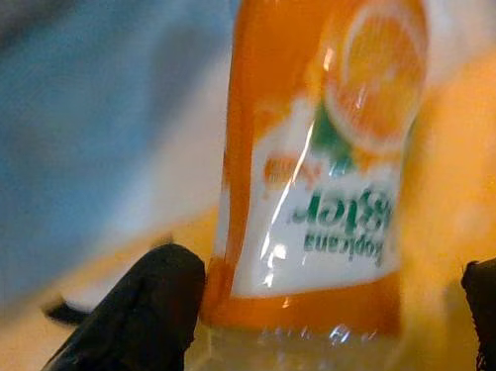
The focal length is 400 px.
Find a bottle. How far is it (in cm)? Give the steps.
Position in the image: (301, 304)
Edge pixels: (217, 225), (395, 251)
Span in pixels = sqrt((395 - 217)^2 + (251 - 225)^2) = 180 px
Physical span ≈ 4.3 cm
Depth = focal length * physical span / span in pixels = 400 * 4.3 / 180 = 9.6 cm
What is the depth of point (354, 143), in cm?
9.0
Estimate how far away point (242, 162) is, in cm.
9.1
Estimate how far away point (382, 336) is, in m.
0.095
